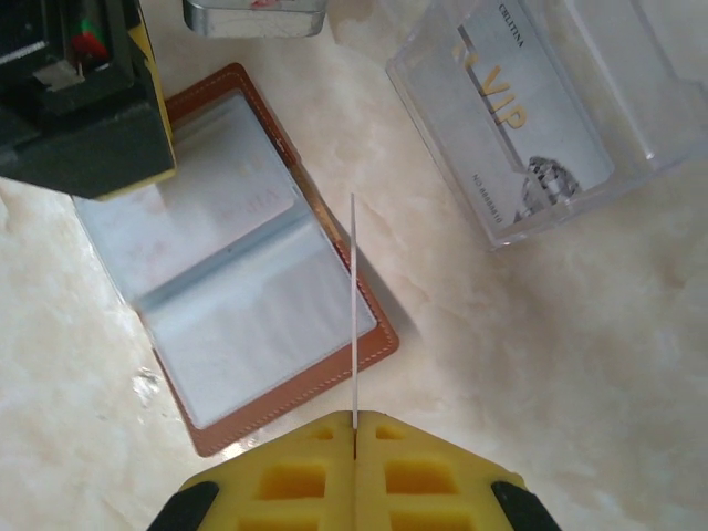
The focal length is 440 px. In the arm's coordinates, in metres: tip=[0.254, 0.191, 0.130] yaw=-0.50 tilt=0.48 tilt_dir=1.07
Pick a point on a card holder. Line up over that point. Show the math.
Card holder: pixel (225, 253)
Spot straight below the gripper: (354, 356)
Gap right in the picture: about -0.061 m
Gap up in the picture: about 0.047 m
Picture right, in the arm's axes = (cos(yaw), sin(yaw)) = (cos(-0.50), sin(-0.50)) = (0.878, -0.479)
Picture up, in the arm's axes = (-sin(yaw), cos(yaw)) = (0.479, 0.878)
Move = gap right * picture right + gap up * picture up = -0.061 * (0.878, -0.479) + 0.047 * (0.479, 0.878) = (-0.031, 0.070) m
Target = tip + move = (0.254, 0.191) + (-0.031, 0.070) = (0.223, 0.261) m
Length of the move = sqrt((-0.031)^2 + 0.070^2) = 0.077 m
Lined up already (within 0.02 m)? 0.077 >= 0.02, so no
